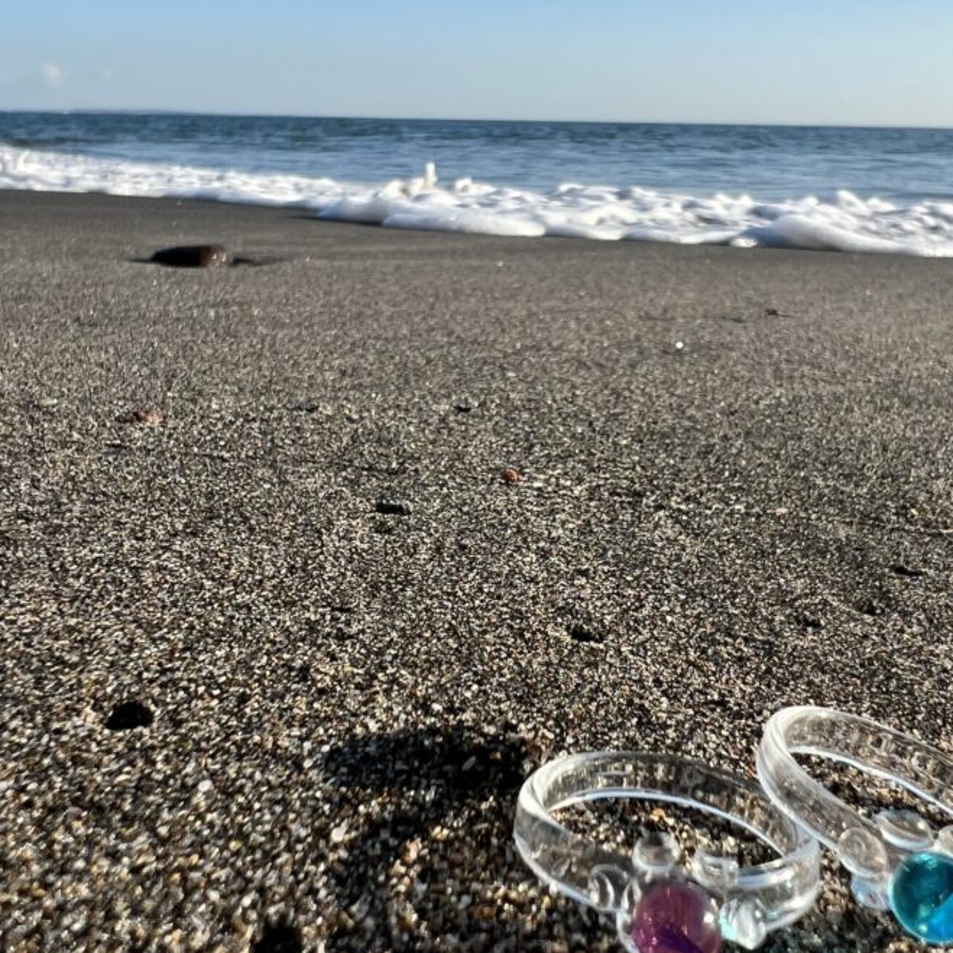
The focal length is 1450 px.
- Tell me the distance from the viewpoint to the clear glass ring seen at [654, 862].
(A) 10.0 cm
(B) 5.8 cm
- A
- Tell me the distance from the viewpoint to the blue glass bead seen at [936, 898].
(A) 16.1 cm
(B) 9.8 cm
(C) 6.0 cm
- B
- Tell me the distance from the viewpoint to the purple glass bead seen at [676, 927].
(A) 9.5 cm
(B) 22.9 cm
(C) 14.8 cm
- A
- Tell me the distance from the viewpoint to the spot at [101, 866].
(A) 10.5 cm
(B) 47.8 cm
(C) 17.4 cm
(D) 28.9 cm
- A
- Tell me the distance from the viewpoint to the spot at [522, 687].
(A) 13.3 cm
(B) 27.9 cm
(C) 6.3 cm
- A
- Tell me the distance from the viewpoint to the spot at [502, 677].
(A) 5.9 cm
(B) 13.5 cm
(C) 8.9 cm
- B
